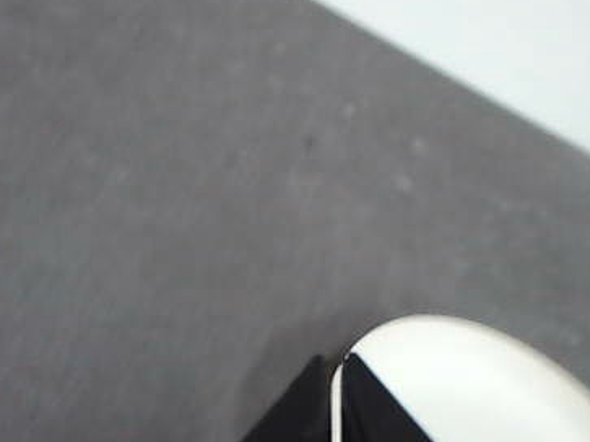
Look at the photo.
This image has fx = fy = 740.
The distance from the camera to the surface at [538, 181] exceeds that to the surface at [532, 411] by 27 cm.
The distance from the camera to the surface at [519, 281] exceeds that to the surface at [47, 111] by 11 cm.
The distance from the camera to the surface at [574, 179] exceeds that to the surface at [451, 197] by 16 cm.
The distance between the lens and the surface at [275, 78] is 54 cm.
The distance separating the surface at [275, 78] and the surface at [451, 197] is roughly 16 cm.
The distance of the surface at [532, 411] from the surface at [47, 111] is about 29 cm.
